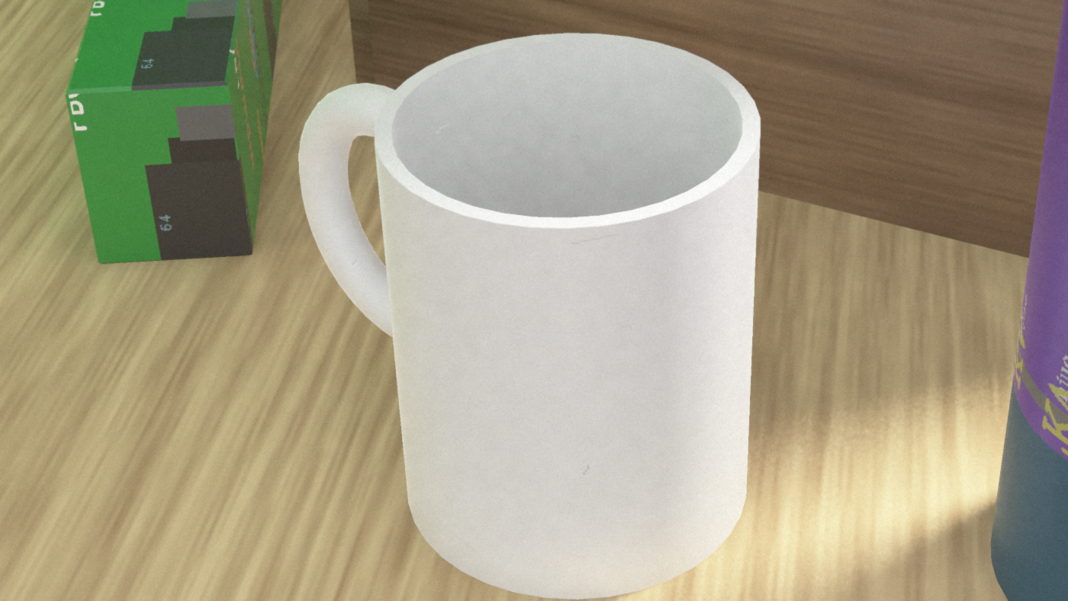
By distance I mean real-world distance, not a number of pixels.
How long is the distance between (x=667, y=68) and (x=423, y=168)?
0.049 m

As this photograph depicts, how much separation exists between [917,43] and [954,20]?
0.035 feet

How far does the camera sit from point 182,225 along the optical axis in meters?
0.446

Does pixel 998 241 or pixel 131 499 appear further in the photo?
pixel 998 241

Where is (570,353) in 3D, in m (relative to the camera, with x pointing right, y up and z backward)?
(0.006, -0.009, -0.323)

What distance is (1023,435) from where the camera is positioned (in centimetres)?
33.3

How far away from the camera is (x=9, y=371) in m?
0.419

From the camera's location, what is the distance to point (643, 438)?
336mm

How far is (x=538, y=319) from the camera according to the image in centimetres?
32.0

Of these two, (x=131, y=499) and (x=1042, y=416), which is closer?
(x=1042, y=416)

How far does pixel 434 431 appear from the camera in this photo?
0.347 meters

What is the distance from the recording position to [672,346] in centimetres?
32.8

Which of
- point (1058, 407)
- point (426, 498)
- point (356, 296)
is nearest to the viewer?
point (1058, 407)

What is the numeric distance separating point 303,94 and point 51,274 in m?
0.096

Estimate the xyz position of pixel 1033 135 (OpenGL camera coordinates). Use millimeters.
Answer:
(109, 36, -424)

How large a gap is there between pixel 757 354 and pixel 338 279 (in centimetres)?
9.1

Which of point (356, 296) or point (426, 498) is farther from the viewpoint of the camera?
point (356, 296)

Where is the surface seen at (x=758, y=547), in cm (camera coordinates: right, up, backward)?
(4.2, -4.7, -36.5)

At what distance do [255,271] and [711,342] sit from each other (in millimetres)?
148

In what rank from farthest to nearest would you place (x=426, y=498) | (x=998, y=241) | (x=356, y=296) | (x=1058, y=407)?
(x=998, y=241) → (x=356, y=296) → (x=426, y=498) → (x=1058, y=407)

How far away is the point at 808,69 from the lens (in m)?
0.443

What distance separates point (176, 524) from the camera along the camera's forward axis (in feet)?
1.234
